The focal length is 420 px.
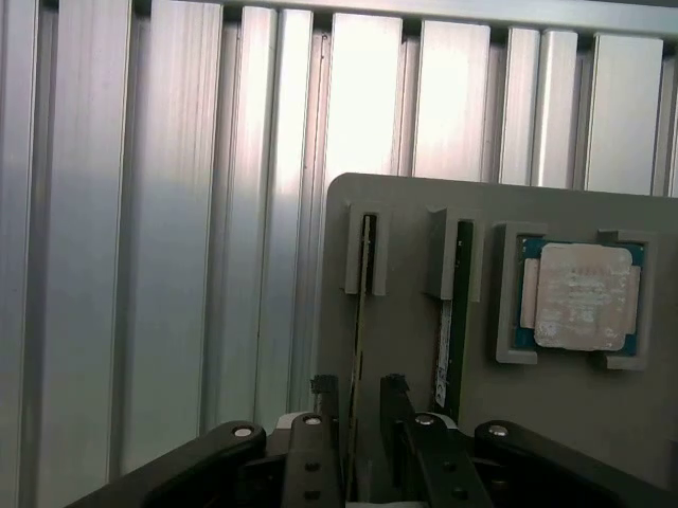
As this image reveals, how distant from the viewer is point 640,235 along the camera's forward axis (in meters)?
0.171

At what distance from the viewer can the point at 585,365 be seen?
0.593 ft

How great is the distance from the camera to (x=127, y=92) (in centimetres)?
18.3

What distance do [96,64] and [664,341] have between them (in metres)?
0.279

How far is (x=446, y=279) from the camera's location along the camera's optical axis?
6.33 inches

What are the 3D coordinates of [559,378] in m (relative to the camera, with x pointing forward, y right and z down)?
(0.181, 0.097, 0.052)

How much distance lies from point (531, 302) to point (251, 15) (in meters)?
0.172

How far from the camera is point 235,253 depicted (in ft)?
0.607

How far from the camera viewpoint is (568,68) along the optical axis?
0.614 feet

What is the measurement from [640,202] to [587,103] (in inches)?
2.00

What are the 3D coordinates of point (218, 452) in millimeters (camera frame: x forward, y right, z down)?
(90, -26, 42)

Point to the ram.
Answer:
(367,307)

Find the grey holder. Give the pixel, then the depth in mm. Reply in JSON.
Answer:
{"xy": [403, 265], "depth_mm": 178}

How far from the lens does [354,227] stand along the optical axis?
15.9cm

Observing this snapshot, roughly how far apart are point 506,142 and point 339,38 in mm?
88

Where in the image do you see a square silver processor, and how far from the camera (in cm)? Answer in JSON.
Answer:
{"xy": [577, 296], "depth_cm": 16.8}

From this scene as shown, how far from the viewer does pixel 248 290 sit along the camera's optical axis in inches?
7.30

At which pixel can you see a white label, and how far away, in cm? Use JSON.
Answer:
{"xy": [445, 344], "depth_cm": 17.0}
